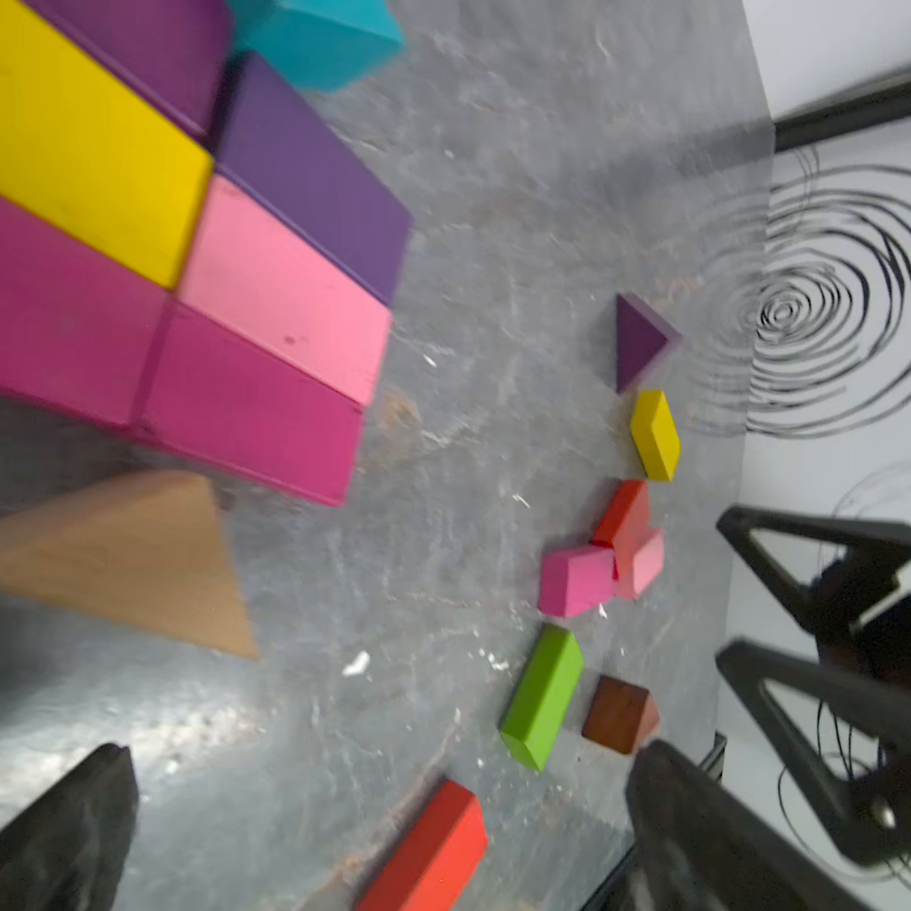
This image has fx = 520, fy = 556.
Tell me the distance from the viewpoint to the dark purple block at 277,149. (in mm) 124 millimeters
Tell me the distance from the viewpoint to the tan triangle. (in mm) 90 millimeters
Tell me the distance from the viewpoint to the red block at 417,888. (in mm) 186 millimeters
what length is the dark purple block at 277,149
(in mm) 60 millimeters
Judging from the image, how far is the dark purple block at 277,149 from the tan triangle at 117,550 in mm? 93 millimeters
